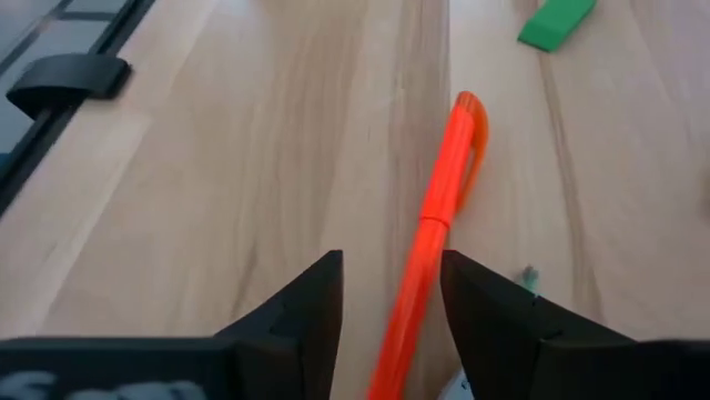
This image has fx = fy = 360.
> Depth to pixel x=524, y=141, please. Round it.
15cm.
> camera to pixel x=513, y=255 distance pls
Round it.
13cm.
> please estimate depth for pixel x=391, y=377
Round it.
10cm.
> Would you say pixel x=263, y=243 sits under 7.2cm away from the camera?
No.
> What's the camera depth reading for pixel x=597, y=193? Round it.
13cm.
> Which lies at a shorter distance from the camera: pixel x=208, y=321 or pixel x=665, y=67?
Pixel x=208, y=321.
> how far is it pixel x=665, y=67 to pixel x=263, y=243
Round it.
20cm.
